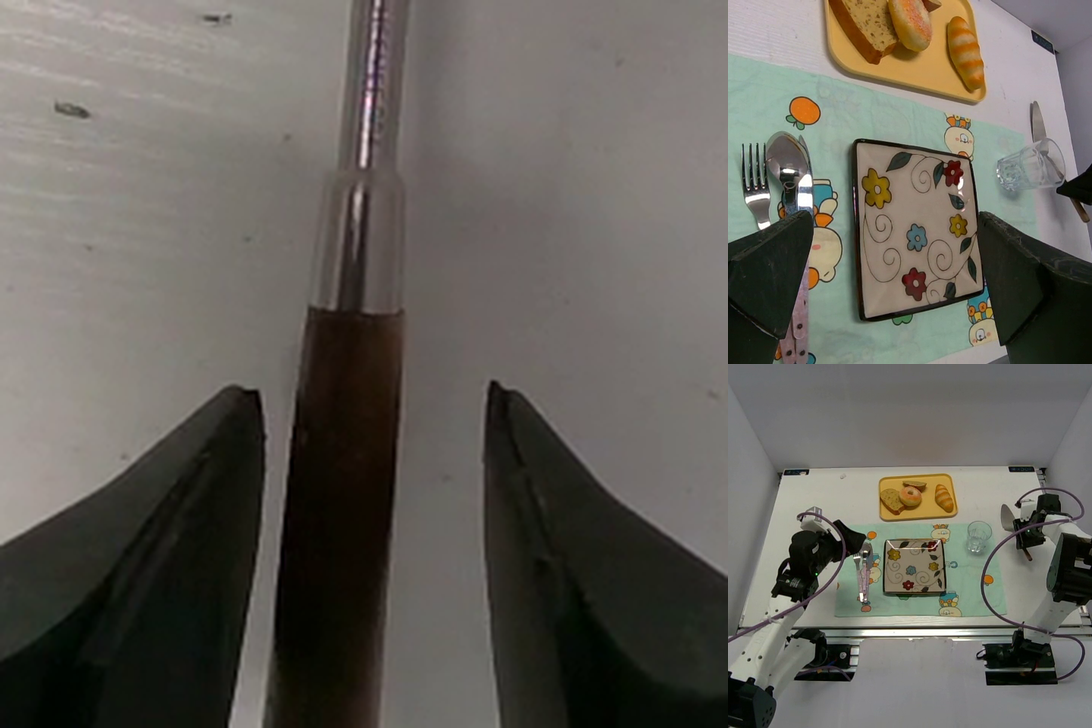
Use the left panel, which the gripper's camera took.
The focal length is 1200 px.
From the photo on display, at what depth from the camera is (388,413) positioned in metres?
0.13

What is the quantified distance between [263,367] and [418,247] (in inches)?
1.11

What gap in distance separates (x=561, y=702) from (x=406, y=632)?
0.13 metres

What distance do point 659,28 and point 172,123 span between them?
0.06m

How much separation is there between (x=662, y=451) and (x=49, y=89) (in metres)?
0.10

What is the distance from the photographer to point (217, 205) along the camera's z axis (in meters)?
0.16

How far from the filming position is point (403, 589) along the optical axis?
18.7 cm

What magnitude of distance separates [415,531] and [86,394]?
0.172 feet

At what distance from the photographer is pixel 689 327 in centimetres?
16.3

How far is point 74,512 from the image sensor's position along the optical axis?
0.340 ft

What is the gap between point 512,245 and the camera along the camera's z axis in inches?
6.20

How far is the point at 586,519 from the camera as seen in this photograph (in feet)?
0.33

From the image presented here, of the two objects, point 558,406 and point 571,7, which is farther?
point 558,406

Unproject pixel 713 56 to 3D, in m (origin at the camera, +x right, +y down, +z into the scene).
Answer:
(0.044, -0.038, 0.144)

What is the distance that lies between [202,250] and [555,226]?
4.7 centimetres

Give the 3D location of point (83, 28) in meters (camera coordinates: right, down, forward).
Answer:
(-0.034, -0.041, 0.144)

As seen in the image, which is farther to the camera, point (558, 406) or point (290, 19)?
point (558, 406)

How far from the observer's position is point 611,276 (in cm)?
15.9

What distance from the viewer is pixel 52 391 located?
0.17 meters

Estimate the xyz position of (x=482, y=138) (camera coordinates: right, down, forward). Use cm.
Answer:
(1.5, -2.9, 15.0)
